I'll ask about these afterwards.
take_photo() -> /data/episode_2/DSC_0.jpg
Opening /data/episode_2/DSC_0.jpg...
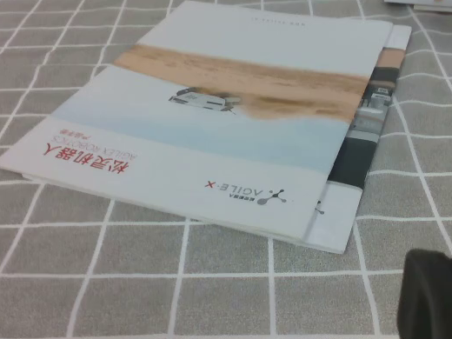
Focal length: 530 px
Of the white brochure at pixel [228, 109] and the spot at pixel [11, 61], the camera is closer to the white brochure at pixel [228, 109].
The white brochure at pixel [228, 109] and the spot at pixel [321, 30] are 6 inches apart.
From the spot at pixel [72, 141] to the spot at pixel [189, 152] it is 4 inches.
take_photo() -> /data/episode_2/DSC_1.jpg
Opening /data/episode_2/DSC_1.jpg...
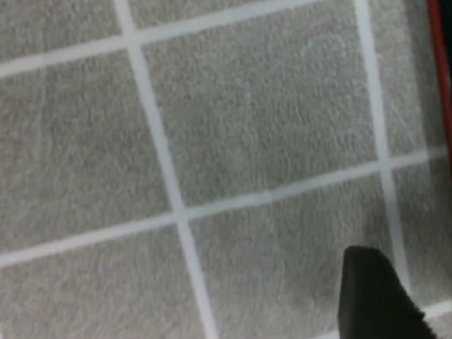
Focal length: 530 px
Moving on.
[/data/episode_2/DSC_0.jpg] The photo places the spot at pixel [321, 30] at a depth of 20 inches.
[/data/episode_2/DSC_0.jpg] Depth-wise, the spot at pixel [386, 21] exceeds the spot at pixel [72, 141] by 5 inches.
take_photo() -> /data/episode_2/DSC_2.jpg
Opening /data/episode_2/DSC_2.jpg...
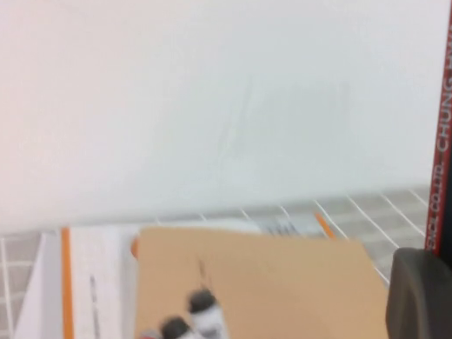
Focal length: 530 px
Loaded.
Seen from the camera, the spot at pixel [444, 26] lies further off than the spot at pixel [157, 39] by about 4 inches.
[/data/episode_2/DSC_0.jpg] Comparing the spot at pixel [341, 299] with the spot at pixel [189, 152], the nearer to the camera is the spot at pixel [341, 299].
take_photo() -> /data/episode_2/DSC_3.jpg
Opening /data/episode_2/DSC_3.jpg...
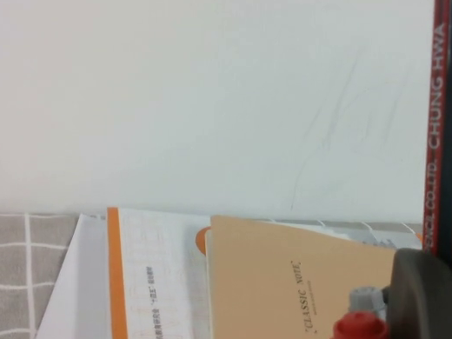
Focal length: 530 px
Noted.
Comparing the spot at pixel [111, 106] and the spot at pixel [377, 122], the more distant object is the spot at pixel [377, 122].
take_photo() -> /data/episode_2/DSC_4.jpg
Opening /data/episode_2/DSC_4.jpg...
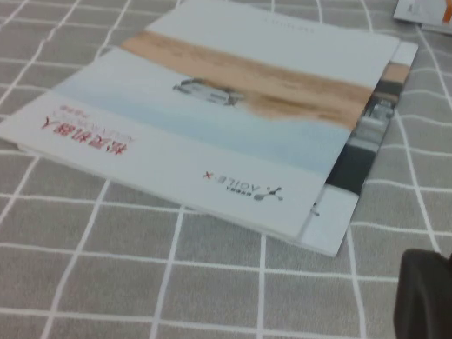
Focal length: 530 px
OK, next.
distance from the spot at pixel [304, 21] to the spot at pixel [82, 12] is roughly 9 inches
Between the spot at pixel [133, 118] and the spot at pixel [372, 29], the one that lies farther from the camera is the spot at pixel [372, 29].
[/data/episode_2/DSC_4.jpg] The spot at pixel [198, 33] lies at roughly 20 inches from the camera.
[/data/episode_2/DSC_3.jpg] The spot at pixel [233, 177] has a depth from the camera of 17 inches.
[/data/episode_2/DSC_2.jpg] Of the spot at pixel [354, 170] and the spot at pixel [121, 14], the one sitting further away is the spot at pixel [354, 170].
